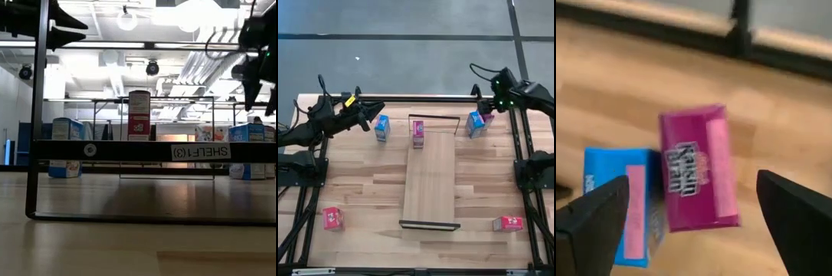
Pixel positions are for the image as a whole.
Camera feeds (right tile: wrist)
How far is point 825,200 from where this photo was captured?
80 mm

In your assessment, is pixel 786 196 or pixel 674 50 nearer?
pixel 786 196

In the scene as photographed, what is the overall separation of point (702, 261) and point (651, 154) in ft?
0.536

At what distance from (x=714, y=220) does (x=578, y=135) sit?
204mm

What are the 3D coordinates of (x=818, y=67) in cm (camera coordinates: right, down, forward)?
(12.4, -7.2, 26.6)

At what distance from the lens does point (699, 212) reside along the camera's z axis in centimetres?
14.1

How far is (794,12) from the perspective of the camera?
0.280 m

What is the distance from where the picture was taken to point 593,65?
0.283 m

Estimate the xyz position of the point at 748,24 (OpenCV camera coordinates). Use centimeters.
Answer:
(5.0, -10.5, 23.7)

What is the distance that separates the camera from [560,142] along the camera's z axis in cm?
27.6

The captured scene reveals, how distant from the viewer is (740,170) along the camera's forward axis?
26.8 centimetres

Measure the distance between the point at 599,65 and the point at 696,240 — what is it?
225 mm

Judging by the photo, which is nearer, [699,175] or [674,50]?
[699,175]

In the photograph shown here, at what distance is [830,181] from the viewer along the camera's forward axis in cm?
26.5

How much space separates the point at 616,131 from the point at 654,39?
11.3 cm

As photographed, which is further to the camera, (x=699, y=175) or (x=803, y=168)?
(x=803, y=168)

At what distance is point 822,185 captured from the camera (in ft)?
0.870
